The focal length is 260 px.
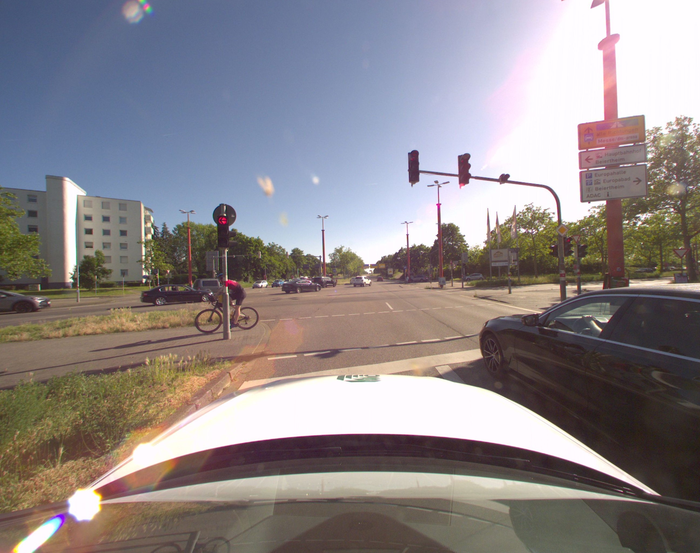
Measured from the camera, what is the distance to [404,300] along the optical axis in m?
16.2

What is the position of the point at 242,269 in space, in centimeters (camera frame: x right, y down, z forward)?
(-2677, -134, 6268)

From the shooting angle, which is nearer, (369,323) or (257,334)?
(257,334)

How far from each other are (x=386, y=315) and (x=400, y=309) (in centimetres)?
199

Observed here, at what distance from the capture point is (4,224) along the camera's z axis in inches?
1391

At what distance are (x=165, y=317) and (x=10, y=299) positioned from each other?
50.5 ft

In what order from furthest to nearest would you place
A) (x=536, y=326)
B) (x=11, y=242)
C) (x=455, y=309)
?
(x=11, y=242) > (x=455, y=309) > (x=536, y=326)

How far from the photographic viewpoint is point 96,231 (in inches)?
2101

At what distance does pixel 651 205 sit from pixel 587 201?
2025 cm

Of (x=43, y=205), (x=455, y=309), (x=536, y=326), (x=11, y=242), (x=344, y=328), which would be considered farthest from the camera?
(x=43, y=205)

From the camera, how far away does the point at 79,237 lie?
52.1m

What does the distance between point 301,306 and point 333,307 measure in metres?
1.97

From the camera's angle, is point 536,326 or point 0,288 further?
point 0,288

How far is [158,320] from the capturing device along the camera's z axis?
370 inches

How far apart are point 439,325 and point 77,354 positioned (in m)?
9.08

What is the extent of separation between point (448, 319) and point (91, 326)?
1187 centimetres

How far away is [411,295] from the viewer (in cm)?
2046

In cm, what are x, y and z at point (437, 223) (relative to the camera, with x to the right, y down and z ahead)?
(1006, -617, 3195)

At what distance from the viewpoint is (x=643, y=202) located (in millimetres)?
22930

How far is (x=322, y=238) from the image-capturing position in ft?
158

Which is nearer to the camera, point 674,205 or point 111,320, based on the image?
point 111,320

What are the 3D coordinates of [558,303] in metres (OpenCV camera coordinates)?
(2.21, 0.30, 2.83)

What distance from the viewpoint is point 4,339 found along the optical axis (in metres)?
7.64
